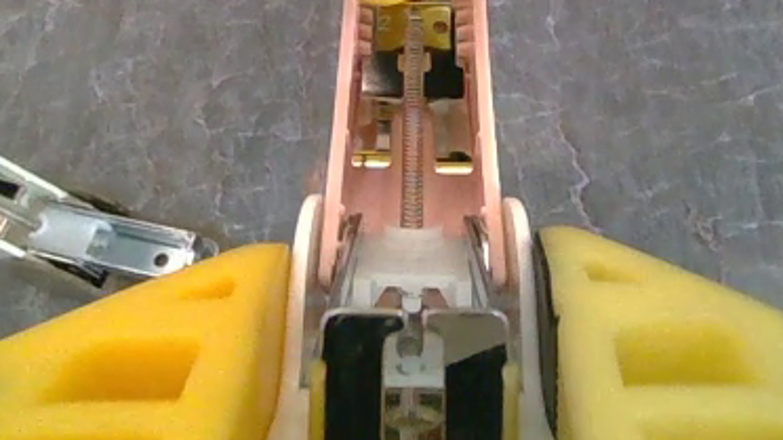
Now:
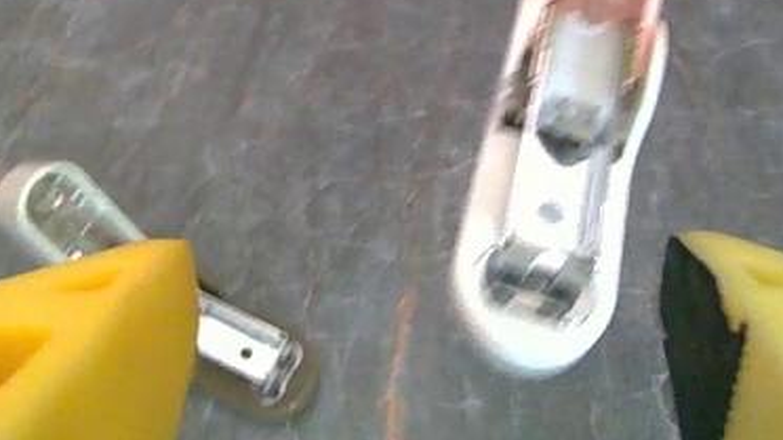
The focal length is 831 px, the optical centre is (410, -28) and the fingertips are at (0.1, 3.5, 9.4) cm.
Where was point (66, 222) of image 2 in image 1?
out of view
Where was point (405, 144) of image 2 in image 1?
[294, 24]
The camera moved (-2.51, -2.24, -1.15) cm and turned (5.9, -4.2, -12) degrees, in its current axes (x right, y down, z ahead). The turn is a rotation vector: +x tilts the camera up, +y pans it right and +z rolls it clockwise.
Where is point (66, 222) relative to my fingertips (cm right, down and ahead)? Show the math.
Same point in image 1: out of view, so can't triangulate
Estimated depth ≈ 24.2 cm
Right of the camera = (x - centre x) * depth / focal length = (66 - 410) * 24.2 / 831 = -10.0 cm
Down from the camera = (y - centre y) * depth / focal length = (222 - (-28)) * 24.2 / 831 = 7.3 cm
Offset = (right, down, depth) - fingertips = (-10.0, 7.3, 24.2) - (0.1, 3.5, 9.4) = (-10.1, 3.8, 14.8) cm
Is that point where the fingertips would close? no
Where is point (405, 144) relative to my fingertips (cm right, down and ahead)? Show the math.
Same point in image 1: (294, 24)
Lens distortion: small
Without the rotation = (294, 24) rotated by (-5.9, 4.2, 12) degrees = (337, 90)
Disparity in x = 337 - 405 = -68 px
Pixels from centre = 337 - 410 = -73 px
Depth = (focal length * move right - pixels from centre * move ahead) / disparity = (831 * (-2.51) - (-73) * (-1.15)) / (-68) = (-2085.81 - 83.95) / (-68) = -2169.76 / (-68) = 31.9 cm
Right of the camera = (x - centre x) * depth / focal length = (405 - 410) * 31.9 / 831 = -0.2 cm
Down from the camera = (y - centre y) * depth / focal length = (144 - (-28)) * 31.9 / 831 = 6.6 cm
Offset = (right, down, depth) - fingertips = (-0.2, 6.6, 31.9) - (0.1, 3.5, 9.4) = (-0.3, 3.1, 22.5) cm
Is that point where the fingertips would close? no
